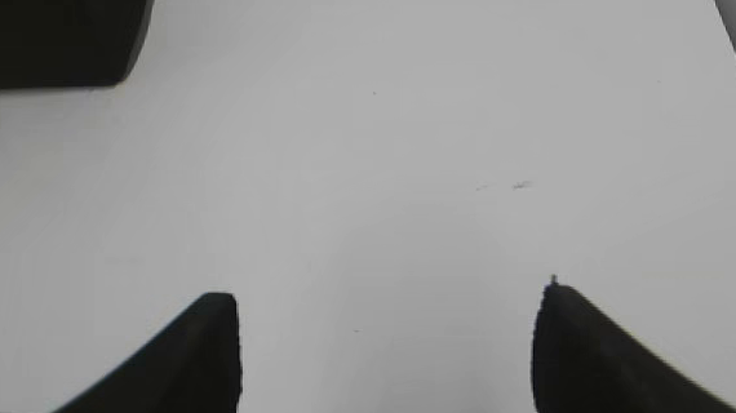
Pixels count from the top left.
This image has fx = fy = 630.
Robot, how far forward along the tool axis is the bag located at (58, 0) from your fingertips, in inches? 12.2 inches
Where does the bag located at (58, 0) sit, left or right, with respect to the gripper? Left
Determine the vertical component, in the gripper camera image, of the bag located at (58, 0)'s offset from the gripper's pointing line. Report lengths in inches. 1.1 inches up
